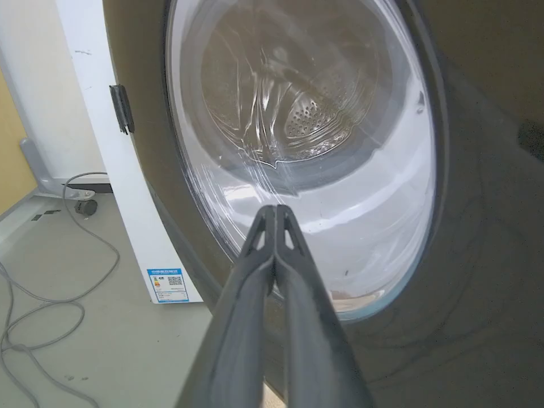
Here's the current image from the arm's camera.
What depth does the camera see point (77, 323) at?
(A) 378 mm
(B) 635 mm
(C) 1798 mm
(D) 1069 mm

(B)

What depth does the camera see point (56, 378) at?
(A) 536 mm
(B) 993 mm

(A)

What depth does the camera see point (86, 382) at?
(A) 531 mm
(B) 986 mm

(A)

